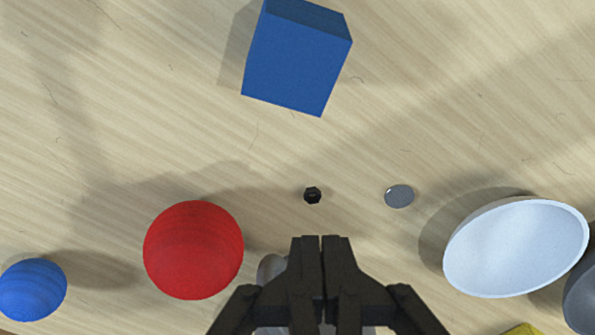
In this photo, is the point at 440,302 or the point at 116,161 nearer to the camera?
the point at 116,161

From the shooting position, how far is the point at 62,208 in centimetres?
27.1

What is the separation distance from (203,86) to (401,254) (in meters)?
0.175

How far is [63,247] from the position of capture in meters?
0.291

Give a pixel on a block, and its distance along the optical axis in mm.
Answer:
[295, 53], 178 mm

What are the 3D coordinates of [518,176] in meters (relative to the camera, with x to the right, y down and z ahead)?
(0.133, 0.005, 0.266)

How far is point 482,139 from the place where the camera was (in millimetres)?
249

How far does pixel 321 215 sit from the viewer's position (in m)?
0.280

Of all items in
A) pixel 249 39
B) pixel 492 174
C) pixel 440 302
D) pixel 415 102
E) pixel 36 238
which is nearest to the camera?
pixel 249 39

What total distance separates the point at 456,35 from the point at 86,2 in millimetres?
173

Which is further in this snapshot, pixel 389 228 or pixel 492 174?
pixel 389 228

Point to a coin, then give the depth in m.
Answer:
[399, 196], 0.270 m

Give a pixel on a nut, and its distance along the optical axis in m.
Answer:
(312, 198), 0.269 m

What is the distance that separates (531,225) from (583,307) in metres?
0.096

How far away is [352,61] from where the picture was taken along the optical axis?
0.220m

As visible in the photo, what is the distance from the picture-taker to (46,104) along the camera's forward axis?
22.9cm

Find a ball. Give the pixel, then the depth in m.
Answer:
(193,250), 0.228 m

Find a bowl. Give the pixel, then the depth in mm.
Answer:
(514,247), 297 mm

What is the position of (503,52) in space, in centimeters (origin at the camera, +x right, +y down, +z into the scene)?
(10.2, -5.7, 21.9)

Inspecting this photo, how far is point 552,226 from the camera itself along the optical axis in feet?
0.920

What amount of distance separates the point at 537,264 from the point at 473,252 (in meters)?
0.042

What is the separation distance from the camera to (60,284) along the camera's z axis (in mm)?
282
